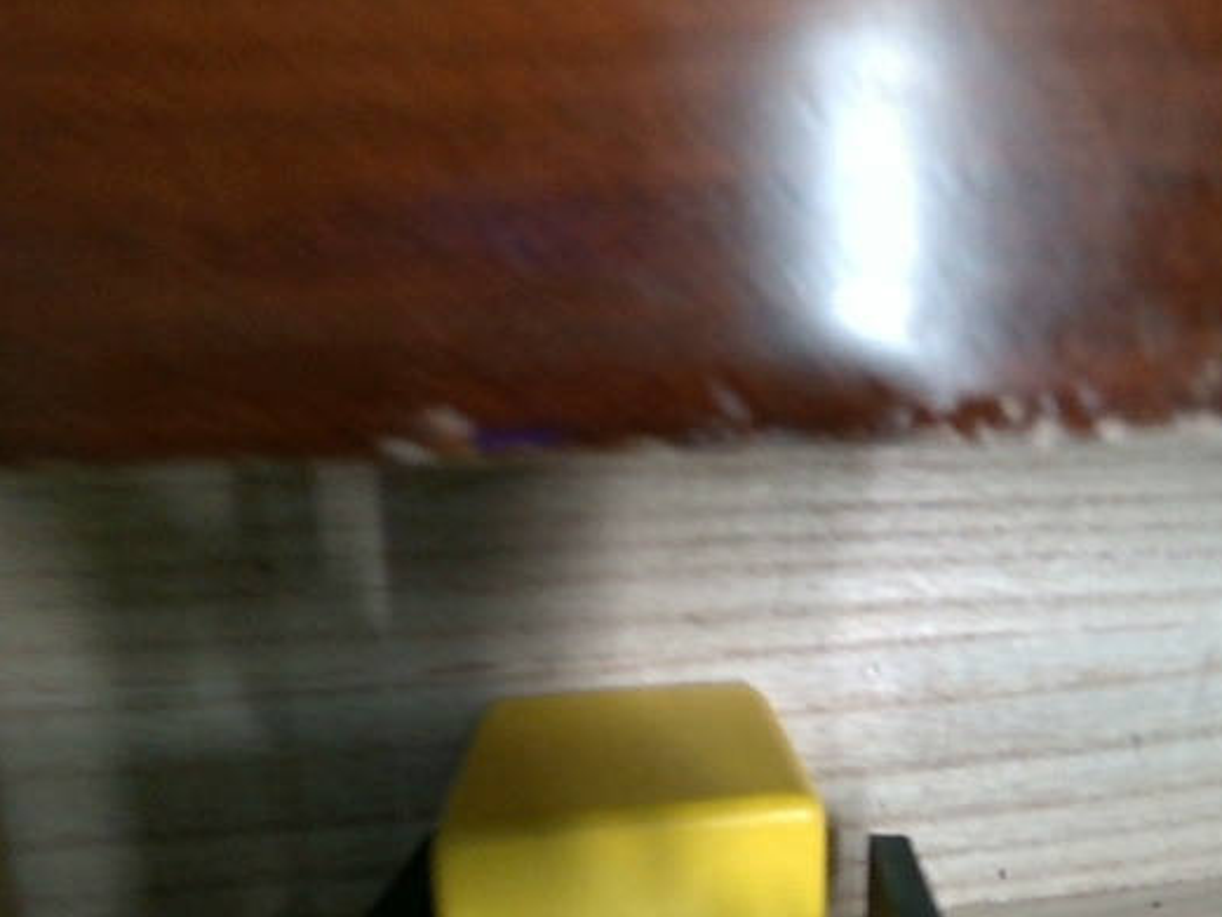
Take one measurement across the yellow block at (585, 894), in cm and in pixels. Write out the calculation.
Real size ≈ 5.1 cm
Opposite edges: (435, 894), (823, 894)
Apparent size = 823 - 435 = 388 px
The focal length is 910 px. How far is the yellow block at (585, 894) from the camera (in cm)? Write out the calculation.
Distance from the camera = focal length × real size / apparent size = 910 × 5.1 / 388 = 12.0 cm
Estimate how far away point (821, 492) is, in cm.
16.4
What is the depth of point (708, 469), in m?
0.160
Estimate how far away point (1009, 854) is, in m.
0.181
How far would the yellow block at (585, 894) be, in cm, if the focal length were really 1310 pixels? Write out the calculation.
Distance from the camera = focal length × real size / apparent size = 1310 × 5.1 / 388 = 17.2 cm
